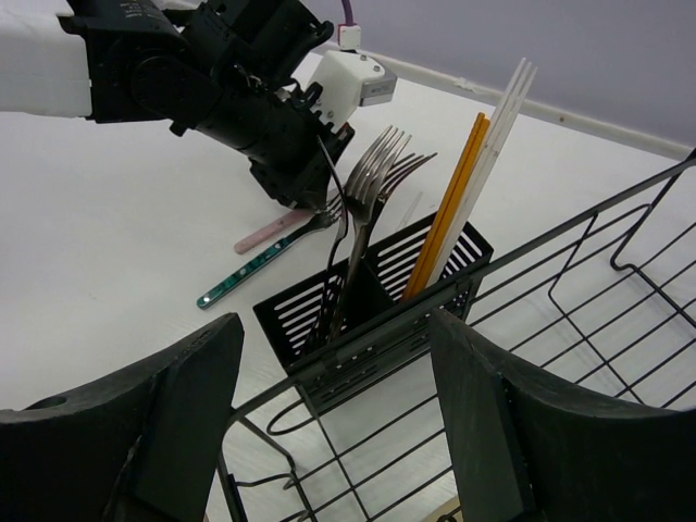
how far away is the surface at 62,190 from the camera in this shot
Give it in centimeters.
~52.8 cm
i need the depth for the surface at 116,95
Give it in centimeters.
~25.1 cm
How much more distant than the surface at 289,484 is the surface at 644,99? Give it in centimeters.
~16.8 cm
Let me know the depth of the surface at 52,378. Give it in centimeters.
~41.3 cm
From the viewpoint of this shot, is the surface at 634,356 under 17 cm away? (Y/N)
N
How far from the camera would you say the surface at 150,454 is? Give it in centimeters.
~8.0 cm
